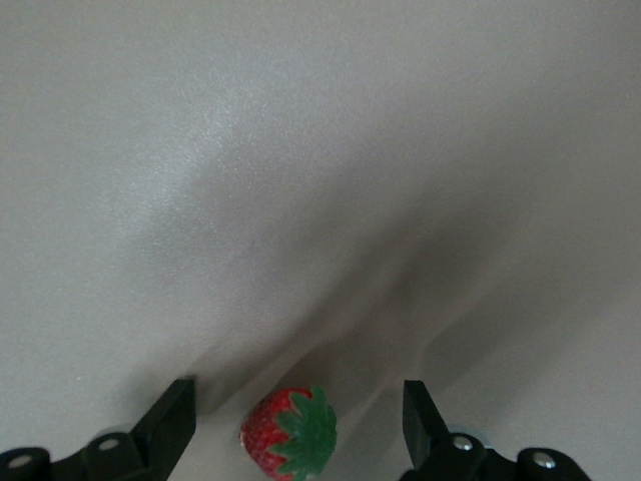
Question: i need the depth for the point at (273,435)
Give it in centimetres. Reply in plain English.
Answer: The point at (273,435) has a depth from the camera of 13.2 cm.

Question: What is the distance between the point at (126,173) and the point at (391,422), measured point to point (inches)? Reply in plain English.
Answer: As the crow flies, the point at (126,173) to the point at (391,422) is 5.5 in.

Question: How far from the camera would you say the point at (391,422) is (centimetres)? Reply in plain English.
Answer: The range from the camera to the point at (391,422) is 15.6 cm.

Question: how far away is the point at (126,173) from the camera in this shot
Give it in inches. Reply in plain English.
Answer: Relative to the camera, the point at (126,173) sits at a depth of 5.4 in.

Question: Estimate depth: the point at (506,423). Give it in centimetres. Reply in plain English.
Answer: Seen from the camera, the point at (506,423) lies at a depth of 16.0 cm.

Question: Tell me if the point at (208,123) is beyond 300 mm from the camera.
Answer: No.

